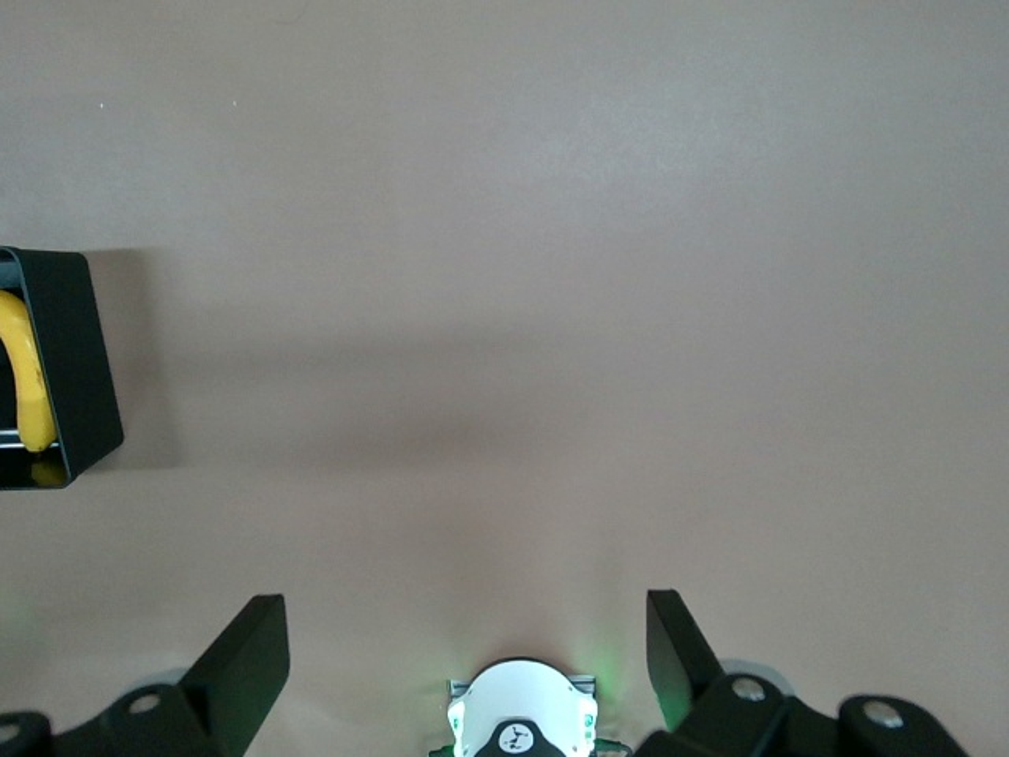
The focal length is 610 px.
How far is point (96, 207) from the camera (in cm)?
64.3
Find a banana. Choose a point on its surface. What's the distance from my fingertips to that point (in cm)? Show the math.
Where the fingertips would meet: at (468, 603), depth ≈ 16.4 cm
Banana: at (19, 379), depth ≈ 61.6 cm
Forward = object depth − fingertip depth = 61.6 − 16.4 = 45.2 cm
Right of the fingertips ≈ -48.8 cm
Down from the fingertips ≈ -6.1 cm
Straight-line distance = √(forward² + right² + down²) = √(45.2² + (-48.8)² + (-6.1)²) = 66.8 cm
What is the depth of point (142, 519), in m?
0.737
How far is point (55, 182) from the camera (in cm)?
63.8
